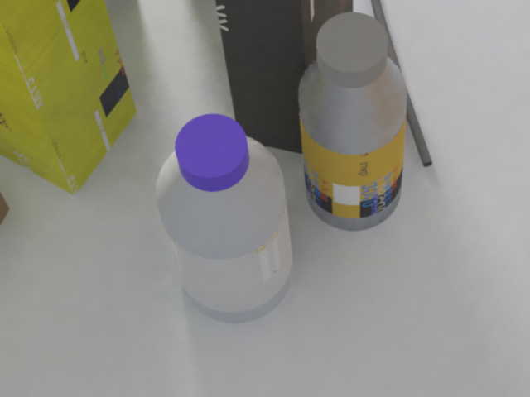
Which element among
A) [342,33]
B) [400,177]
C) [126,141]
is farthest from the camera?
[126,141]

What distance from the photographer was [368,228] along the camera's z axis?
694 millimetres

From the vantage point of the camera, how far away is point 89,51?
0.649 metres

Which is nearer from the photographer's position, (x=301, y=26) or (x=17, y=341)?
(x=301, y=26)

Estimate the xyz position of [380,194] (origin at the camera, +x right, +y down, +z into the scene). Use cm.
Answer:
(5.5, -0.2, 66.5)

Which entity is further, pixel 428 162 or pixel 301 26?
pixel 428 162

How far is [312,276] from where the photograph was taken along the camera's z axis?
0.685 metres

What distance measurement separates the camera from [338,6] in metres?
0.693

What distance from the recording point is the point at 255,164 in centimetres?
59.0

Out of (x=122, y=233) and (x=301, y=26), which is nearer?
(x=301, y=26)

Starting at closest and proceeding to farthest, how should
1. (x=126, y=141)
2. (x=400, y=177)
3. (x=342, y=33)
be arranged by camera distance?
(x=342, y=33) → (x=400, y=177) → (x=126, y=141)

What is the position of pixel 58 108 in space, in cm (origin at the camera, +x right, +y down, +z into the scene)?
(-9.7, -4.2, 64.9)

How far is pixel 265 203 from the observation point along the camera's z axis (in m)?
0.594

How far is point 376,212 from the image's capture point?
2.231 ft

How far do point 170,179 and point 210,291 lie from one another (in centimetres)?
7.2

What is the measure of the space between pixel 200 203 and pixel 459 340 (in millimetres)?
160

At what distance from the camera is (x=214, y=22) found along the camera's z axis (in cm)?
75.4

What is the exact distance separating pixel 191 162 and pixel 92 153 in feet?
0.491

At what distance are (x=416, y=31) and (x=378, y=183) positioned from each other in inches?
4.95

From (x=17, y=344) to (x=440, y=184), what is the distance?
225 millimetres

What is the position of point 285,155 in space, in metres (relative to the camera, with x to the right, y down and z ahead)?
(0.010, -0.022, 0.716)

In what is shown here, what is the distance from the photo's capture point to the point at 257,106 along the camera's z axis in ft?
2.235

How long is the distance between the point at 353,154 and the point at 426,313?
10.0cm
